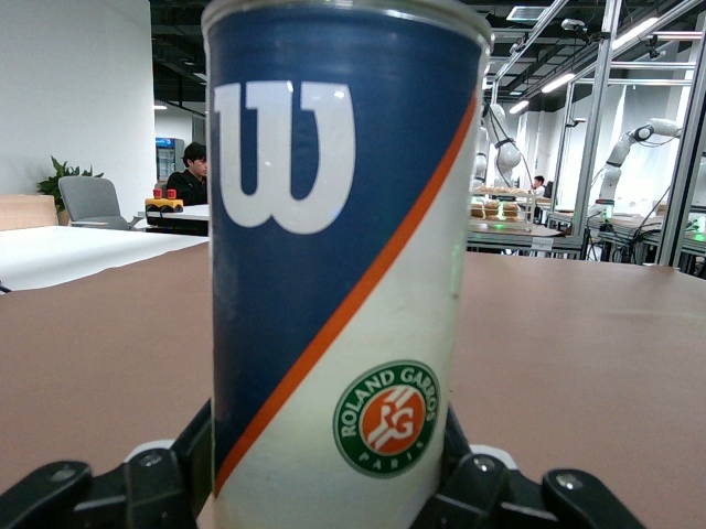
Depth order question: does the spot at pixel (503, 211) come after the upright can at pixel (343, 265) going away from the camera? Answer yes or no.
Yes

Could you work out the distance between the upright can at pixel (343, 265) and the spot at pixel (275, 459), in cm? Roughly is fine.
5 cm

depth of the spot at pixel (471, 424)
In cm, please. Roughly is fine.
32 cm

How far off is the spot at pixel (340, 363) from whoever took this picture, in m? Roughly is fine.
0.09 m

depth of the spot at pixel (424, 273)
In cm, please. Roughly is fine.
10 cm

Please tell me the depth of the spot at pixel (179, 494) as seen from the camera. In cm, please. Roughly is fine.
9 cm

